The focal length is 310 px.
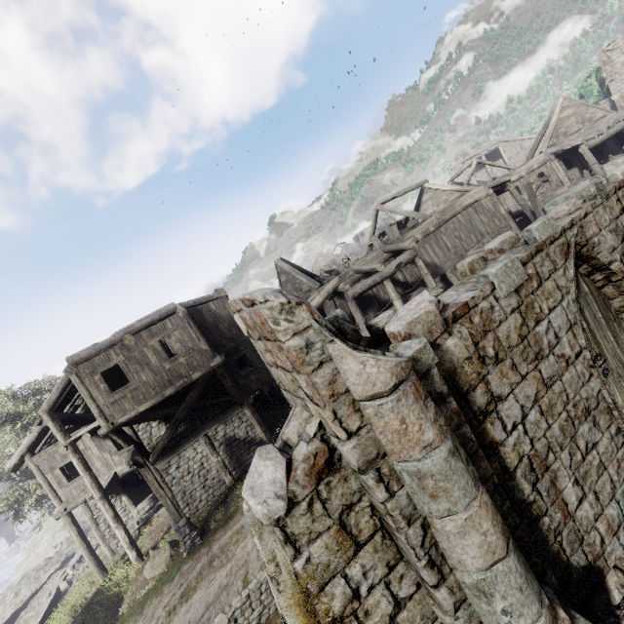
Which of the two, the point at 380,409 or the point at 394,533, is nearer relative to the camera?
the point at 380,409

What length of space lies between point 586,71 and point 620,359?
53891 mm

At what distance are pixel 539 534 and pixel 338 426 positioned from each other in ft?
11.7

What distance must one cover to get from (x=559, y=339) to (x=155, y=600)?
47.4ft

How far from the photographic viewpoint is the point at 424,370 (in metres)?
3.19

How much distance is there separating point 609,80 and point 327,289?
42.0m

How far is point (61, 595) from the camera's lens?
18.5m

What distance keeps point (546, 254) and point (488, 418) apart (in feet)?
8.87

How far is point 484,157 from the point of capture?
44.9 metres

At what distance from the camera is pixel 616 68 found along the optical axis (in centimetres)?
3195

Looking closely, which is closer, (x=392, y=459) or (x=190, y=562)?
(x=392, y=459)

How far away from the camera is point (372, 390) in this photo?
2693 mm

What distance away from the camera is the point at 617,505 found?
470 centimetres

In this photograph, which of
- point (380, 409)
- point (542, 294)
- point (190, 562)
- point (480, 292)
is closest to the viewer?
point (380, 409)

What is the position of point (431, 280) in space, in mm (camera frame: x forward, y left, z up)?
(16422, -6286, 1668)

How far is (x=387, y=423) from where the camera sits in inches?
108

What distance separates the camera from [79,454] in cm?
1355

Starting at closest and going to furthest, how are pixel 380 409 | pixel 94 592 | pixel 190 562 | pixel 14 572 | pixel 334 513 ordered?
pixel 380 409 < pixel 334 513 < pixel 190 562 < pixel 94 592 < pixel 14 572

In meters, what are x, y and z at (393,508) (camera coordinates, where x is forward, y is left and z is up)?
(2.90, -0.76, -1.83)

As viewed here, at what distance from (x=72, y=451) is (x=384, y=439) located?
1600cm

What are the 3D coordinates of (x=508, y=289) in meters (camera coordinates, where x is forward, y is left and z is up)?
(4.23, -2.66, 0.31)

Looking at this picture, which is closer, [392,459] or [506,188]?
[392,459]

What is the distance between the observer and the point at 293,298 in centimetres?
277
